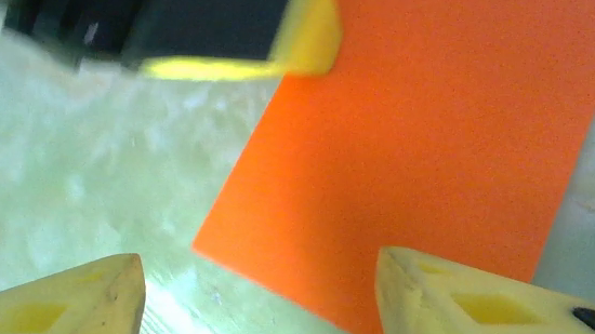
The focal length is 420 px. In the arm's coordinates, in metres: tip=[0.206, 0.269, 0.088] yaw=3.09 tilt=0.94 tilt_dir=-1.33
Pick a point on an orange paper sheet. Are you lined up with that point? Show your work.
Orange paper sheet: at (439, 137)
Going straight down, the gripper lands at: (332, 284)
Gap right in the picture: about 0.047 m
Gap up in the picture: about 0.047 m
Picture right, in the arm's axes = (cos(yaw), sin(yaw)) = (cos(3.09), sin(3.09)) = (-0.999, 0.052)
Picture up, in the arm's axes = (-sin(yaw), cos(yaw)) = (-0.052, -0.999)
Move = gap right * picture right + gap up * picture up = 0.047 * (-0.999, 0.052) + 0.047 * (-0.052, -0.999) = (-0.049, -0.045) m
Goal = tip + move = (0.206, 0.269) + (-0.049, -0.045) = (0.157, 0.224) m
Distance to move = sqrt((-0.049)^2 + (-0.045)^2) = 0.067 m
Lined up (within 0.02 m)? 0.067 >= 0.02, so no
